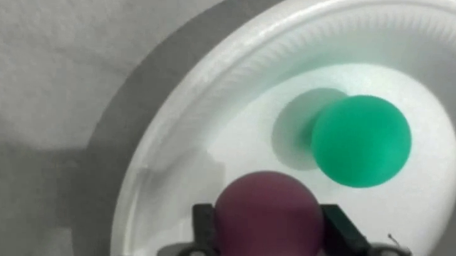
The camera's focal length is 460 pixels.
* **the teal-green ball at (361,141) to the purple ball at (267,242) dist:** 6 centimetres
* **more remote of the teal-green ball at (361,141) and the purple ball at (267,242):** the teal-green ball
* **the teal-green ball at (361,141) width estimate:** 4 centimetres
